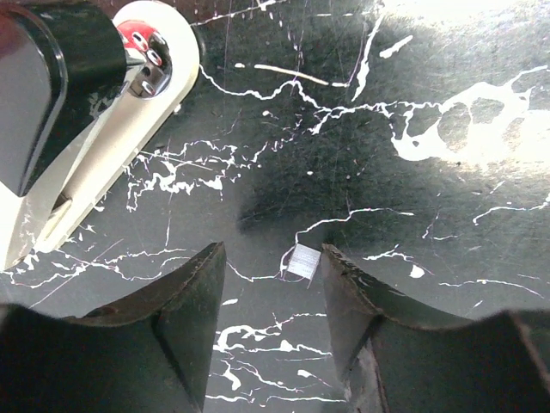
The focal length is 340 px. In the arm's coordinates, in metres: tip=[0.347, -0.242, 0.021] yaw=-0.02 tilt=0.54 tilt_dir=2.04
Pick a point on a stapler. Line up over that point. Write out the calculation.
Stapler: pixel (92, 83)
Where the gripper would land: (277, 243)
Error right in the picture ~ -0.041 m
Error up in the picture ~ 0.070 m
Picture right, in the arm's axes = (cos(yaw), sin(yaw)) = (cos(-0.02), sin(-0.02)) = (1.000, -0.020)
Picture up, in the arm's axes = (-sin(yaw), cos(yaw)) = (0.020, 1.000)
Move = error right * picture right + error up * picture up = -0.041 * (1.000, -0.020) + 0.070 * (0.020, 1.000) = (-0.040, 0.071) m
Target = tip + move = (0.347, -0.242) + (-0.040, 0.071) = (0.307, -0.171) m
Distance to move = sqrt((-0.040)**2 + 0.071**2) = 0.081 m
Lined up to begin with (within 0.02 m)? 0.081 >= 0.02, so no
